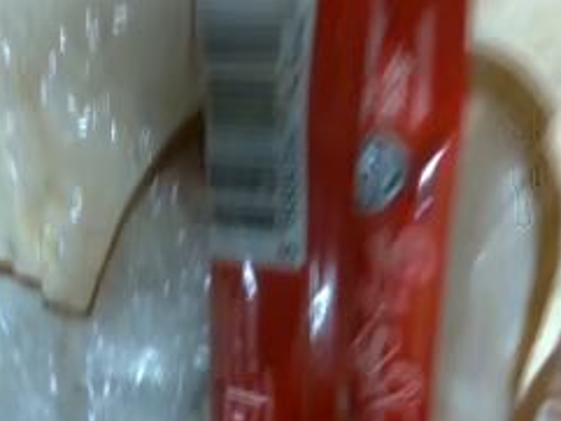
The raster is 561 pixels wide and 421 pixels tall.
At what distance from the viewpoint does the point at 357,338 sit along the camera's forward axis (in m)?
0.083

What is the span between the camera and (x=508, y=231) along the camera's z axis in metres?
0.109

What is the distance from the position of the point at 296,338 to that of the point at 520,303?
0.156ft

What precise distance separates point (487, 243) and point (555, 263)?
0.016 meters

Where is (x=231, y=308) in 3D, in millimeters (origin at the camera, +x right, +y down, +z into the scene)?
(-5, 11, 85)

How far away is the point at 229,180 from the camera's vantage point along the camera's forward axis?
0.275ft

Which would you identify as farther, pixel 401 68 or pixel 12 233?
pixel 12 233

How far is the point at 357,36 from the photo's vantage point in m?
0.079

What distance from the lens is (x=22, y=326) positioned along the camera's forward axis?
0.116 metres

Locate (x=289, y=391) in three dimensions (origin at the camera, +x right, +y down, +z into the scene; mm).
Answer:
(1, 20, 84)

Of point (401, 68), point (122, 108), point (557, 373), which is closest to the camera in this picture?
point (401, 68)

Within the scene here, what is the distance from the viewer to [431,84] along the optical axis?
8.0cm

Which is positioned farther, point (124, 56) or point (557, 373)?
point (557, 373)

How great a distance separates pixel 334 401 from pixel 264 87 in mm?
35

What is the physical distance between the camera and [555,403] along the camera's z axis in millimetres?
131

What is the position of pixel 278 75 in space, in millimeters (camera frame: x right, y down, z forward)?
(0, -14, 80)

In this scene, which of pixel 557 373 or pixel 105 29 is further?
pixel 557 373

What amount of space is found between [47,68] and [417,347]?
58 mm

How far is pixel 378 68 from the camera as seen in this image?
79 mm

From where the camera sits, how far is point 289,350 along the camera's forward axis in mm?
83

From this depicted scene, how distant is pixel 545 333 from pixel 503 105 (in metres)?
0.043

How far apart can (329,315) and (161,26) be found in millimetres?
42

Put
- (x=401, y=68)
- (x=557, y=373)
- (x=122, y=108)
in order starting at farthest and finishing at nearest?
(x=557, y=373) → (x=122, y=108) → (x=401, y=68)
